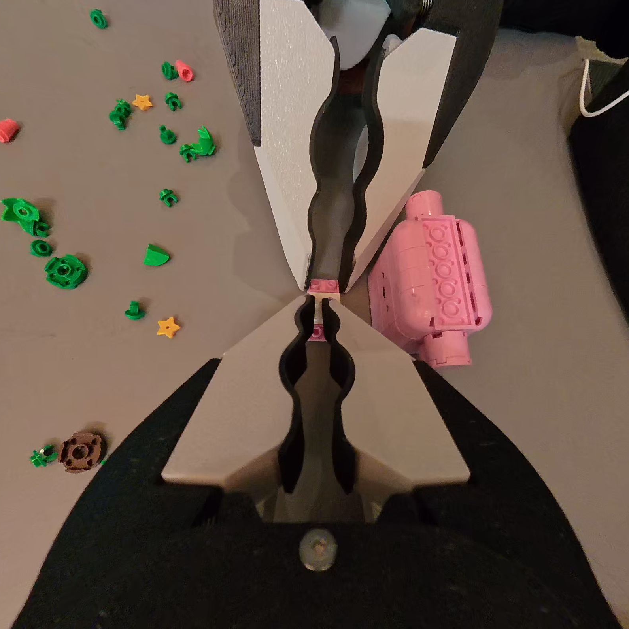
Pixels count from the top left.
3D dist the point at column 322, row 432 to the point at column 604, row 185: 0.22 metres
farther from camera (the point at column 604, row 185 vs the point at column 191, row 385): the point at column 604, row 185
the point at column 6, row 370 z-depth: 0.14 metres
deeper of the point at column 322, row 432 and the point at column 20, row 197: the point at column 20, row 197
